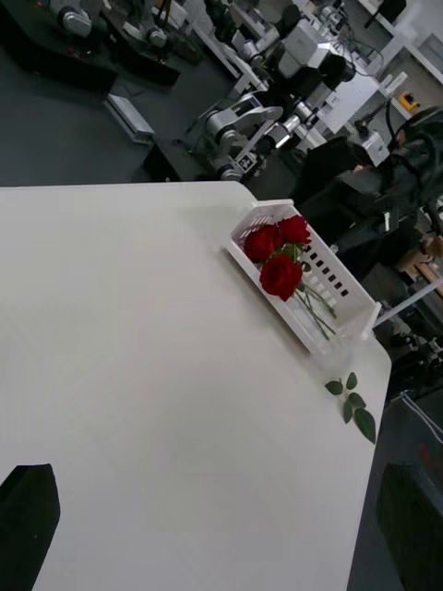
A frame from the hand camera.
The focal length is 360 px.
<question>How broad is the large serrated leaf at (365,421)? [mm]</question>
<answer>64 millimeters.</answer>
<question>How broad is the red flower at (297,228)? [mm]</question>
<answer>59 millimeters.</answer>
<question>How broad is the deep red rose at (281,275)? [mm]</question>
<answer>80 millimeters.</answer>
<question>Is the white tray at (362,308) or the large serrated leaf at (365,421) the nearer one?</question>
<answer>The large serrated leaf.</answer>
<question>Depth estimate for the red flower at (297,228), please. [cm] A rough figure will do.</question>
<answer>84 centimeters.</answer>
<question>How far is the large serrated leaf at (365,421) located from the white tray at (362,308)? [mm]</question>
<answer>298 millimeters.</answer>
